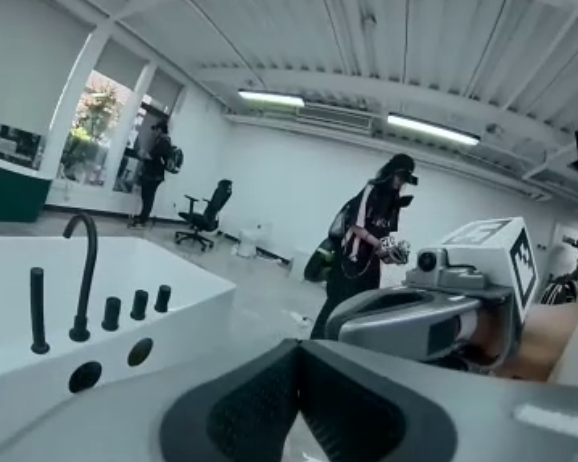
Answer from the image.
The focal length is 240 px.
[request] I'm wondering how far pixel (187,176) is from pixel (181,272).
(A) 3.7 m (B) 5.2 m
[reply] A
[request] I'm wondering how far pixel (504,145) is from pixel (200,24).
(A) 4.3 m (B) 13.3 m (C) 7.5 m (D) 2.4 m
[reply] A
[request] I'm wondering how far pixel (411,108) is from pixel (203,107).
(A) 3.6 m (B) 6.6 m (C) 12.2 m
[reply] A
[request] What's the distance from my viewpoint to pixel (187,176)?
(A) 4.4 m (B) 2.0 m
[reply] A
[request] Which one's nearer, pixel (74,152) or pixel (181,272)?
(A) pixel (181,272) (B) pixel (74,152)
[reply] A
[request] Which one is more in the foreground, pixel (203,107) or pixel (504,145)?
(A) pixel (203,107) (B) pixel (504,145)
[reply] B
